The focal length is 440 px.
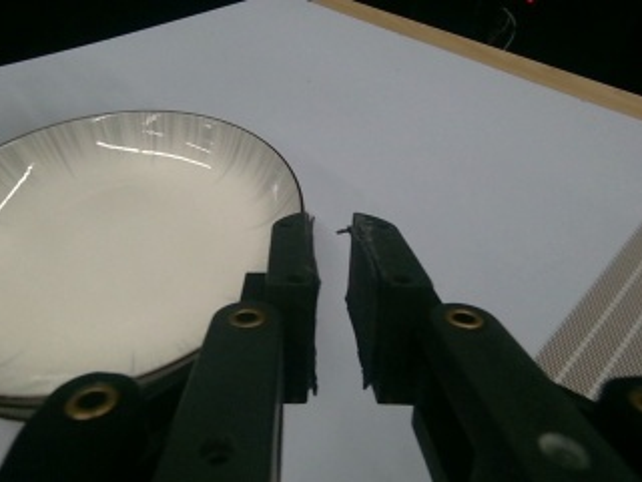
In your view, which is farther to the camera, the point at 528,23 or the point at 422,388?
the point at 528,23

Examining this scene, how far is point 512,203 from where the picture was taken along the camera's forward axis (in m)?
0.284

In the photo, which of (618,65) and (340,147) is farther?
(618,65)

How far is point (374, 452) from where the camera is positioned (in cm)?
17.2

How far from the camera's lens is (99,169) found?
259mm

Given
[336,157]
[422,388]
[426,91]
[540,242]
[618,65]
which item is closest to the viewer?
[422,388]

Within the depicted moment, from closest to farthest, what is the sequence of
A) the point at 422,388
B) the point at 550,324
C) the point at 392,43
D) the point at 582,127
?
the point at 422,388, the point at 550,324, the point at 582,127, the point at 392,43

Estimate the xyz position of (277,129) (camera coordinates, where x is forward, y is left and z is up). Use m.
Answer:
(0.337, 0.034, 0.086)

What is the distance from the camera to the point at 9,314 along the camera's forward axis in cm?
19.8

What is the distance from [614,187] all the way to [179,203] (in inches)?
11.12

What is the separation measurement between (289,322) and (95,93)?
374 millimetres

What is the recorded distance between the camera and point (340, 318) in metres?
0.217

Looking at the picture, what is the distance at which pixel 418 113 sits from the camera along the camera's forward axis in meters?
0.362

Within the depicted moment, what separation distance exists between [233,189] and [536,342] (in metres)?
0.175

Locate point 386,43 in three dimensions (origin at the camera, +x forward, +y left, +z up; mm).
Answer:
(466, -69, 210)

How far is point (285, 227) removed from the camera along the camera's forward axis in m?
0.100

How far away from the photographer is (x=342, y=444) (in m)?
0.174

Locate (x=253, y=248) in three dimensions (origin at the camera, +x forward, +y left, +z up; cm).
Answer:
(22.9, 3.6, -0.4)

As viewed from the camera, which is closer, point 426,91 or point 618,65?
point 426,91

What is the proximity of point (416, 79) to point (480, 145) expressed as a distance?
0.369ft

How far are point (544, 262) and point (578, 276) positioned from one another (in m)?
0.018

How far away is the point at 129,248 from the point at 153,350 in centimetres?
6.9

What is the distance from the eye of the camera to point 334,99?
0.374 m
